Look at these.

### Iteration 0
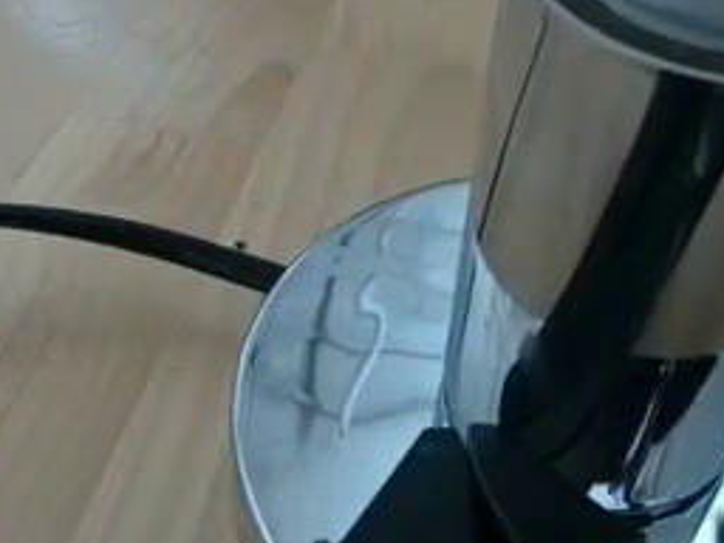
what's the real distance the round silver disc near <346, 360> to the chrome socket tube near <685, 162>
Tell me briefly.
~7.1 cm
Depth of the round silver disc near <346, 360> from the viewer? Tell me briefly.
Close to 13.2 cm.
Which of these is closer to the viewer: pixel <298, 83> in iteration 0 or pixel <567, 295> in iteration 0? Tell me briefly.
Going with pixel <567, 295> in iteration 0.
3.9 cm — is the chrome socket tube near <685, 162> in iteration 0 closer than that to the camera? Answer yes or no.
no

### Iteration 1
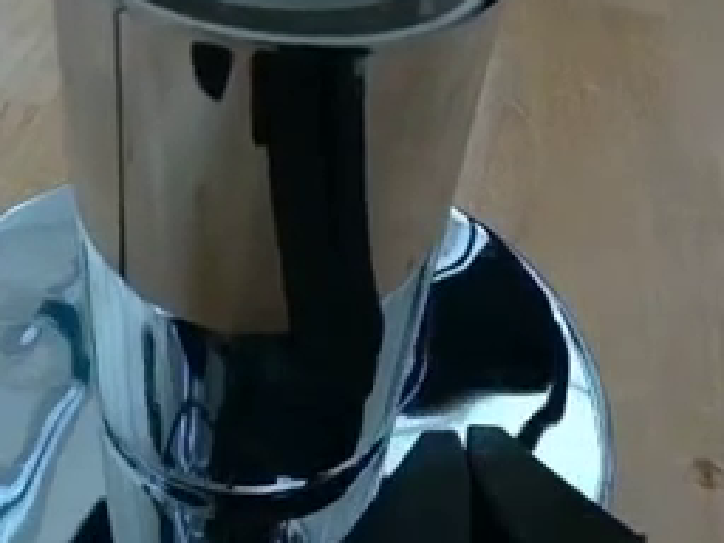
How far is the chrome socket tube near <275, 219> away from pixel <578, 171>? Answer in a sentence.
It's about 13.1 cm.

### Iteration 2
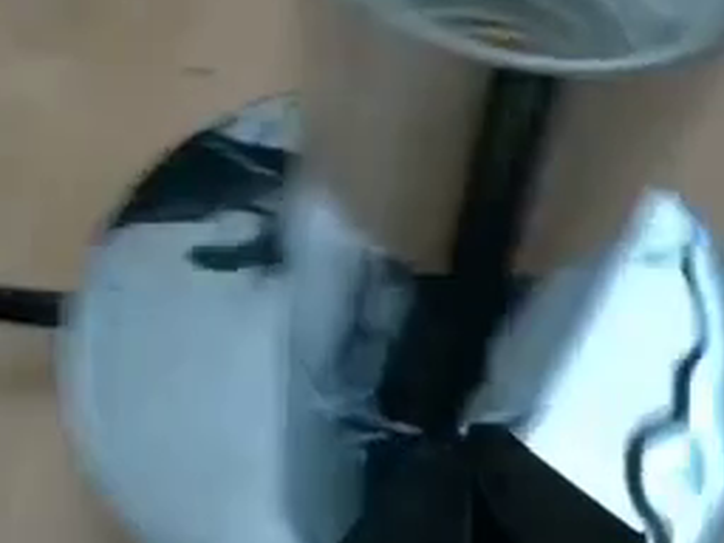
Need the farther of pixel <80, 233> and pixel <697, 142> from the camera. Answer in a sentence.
Pixel <697, 142> lies farther out.
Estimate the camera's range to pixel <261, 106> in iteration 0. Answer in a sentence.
Its depth is about 20.5 cm.
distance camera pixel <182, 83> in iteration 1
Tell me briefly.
Somewhere near 7.5 cm.
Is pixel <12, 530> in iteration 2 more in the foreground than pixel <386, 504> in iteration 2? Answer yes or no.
no
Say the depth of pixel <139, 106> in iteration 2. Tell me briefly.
Roughly 18.3 cm from the viewpoint.
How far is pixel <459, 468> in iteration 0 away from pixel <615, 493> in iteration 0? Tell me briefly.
About 2.0 cm apart.
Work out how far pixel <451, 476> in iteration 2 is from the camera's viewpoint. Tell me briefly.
Maybe 8.9 cm.
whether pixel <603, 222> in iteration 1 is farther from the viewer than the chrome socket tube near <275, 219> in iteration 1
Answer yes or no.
yes
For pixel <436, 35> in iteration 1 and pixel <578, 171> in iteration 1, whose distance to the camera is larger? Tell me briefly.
Pixel <578, 171> in iteration 1.
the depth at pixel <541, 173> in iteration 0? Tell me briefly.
Close to 7.8 cm.
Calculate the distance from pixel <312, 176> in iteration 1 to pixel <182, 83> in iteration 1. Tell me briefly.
About 1.3 cm.
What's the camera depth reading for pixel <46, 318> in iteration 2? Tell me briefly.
Somewhere near 14.3 cm.
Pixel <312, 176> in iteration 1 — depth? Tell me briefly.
Estimated at 8.0 cm.
